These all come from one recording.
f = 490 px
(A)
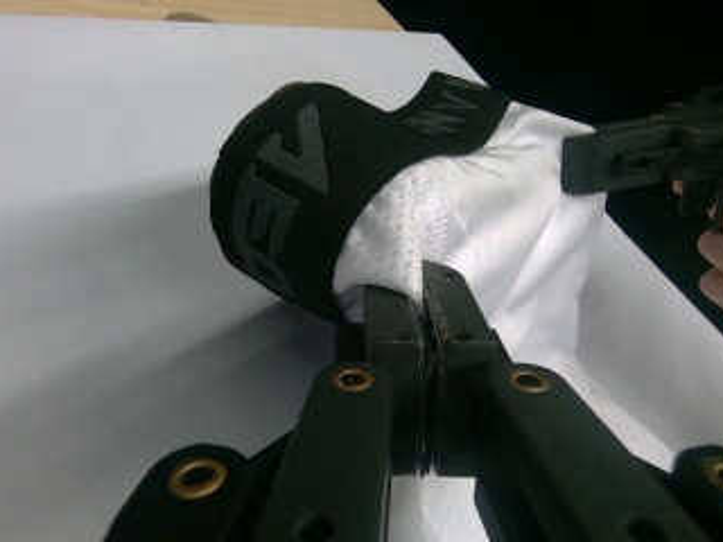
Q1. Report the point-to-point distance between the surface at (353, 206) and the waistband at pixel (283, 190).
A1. Around 0.016 metres.

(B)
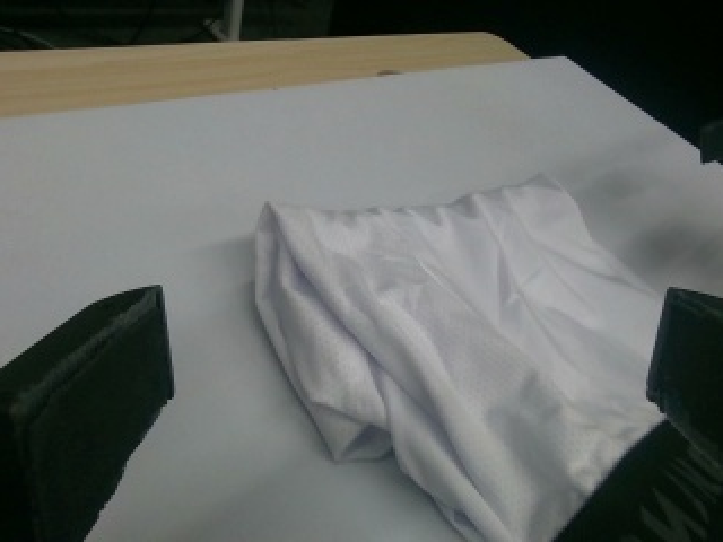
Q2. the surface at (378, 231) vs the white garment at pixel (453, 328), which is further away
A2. The surface at (378, 231).

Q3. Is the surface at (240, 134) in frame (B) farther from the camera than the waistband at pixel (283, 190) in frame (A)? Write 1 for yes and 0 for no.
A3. 1

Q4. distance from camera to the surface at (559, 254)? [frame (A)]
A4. Around 0.188 metres.

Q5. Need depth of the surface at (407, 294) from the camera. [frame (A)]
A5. Around 0.101 metres.

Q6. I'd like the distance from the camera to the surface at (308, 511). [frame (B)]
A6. Around 0.154 metres.

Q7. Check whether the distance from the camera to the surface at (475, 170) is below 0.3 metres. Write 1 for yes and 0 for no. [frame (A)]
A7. 1

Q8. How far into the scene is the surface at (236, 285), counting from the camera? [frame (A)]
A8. Around 0.179 metres.

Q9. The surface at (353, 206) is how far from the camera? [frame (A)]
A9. Around 0.101 metres.

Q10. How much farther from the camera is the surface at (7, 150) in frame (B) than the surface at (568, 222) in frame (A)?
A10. 0.029 metres.

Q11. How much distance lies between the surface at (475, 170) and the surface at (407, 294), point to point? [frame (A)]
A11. Around 0.066 metres.

